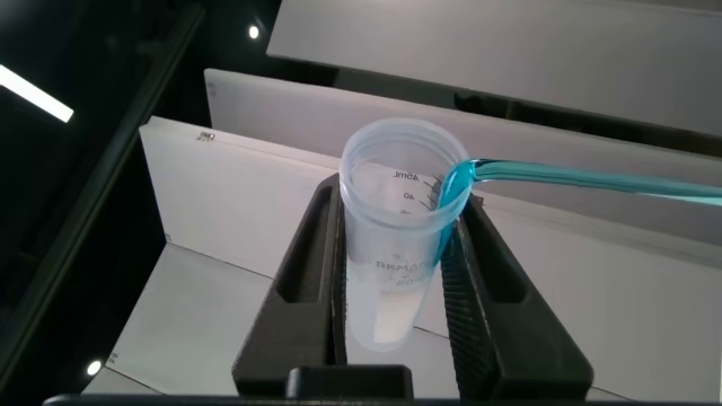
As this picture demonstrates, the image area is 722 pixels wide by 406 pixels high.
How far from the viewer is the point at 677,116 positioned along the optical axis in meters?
1.199

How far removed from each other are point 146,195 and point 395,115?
6.640 feet

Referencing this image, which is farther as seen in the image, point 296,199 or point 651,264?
point 296,199

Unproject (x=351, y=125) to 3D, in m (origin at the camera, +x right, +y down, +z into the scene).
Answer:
(-0.009, -0.221, 1.063)

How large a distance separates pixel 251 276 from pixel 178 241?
11.59 inches

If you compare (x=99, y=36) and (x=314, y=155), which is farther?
(x=99, y=36)

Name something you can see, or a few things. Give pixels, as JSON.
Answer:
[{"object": "tube", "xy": [395, 248]}]

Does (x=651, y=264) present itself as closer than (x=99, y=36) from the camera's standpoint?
Yes

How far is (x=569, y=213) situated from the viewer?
740mm

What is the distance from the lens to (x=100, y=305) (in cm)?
237.3

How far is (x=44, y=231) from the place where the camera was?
2.264m

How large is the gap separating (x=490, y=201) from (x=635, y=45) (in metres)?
0.999

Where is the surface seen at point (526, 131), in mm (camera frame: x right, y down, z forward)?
(433, -178, 916)

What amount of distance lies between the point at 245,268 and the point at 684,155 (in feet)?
3.928

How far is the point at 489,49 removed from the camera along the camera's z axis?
1.357 metres

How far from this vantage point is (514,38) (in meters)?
1.342

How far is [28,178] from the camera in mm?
2095

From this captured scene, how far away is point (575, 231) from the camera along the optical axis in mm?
716
